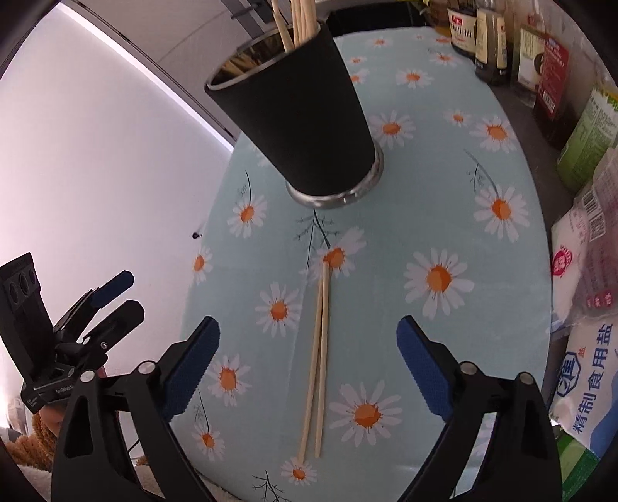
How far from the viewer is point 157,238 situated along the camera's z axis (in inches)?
48.19

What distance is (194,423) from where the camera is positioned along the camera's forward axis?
0.23m

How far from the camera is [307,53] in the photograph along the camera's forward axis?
107 millimetres

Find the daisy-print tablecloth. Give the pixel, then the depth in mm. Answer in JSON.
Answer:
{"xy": [424, 193], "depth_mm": 207}

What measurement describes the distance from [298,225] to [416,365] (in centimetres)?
19.9

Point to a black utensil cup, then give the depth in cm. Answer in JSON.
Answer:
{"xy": [298, 116], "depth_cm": 14.5}

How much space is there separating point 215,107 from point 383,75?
1.37m

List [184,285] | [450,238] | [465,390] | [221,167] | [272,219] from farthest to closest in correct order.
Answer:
1. [221,167]
2. [184,285]
3. [272,219]
4. [450,238]
5. [465,390]

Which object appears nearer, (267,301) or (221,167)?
(267,301)

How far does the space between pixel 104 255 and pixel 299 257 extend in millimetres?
1261

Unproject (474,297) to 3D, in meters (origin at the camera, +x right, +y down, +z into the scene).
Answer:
(0.140, 0.034, 0.160)

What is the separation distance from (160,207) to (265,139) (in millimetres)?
1369

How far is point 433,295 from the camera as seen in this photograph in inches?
6.98

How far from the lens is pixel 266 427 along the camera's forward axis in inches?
7.76

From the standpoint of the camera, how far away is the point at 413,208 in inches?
8.16

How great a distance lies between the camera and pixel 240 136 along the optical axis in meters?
0.37

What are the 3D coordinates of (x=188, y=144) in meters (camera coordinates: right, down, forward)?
(-0.793, -0.750, 1.326)

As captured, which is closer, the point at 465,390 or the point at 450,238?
the point at 465,390

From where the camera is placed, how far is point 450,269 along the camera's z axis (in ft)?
0.58
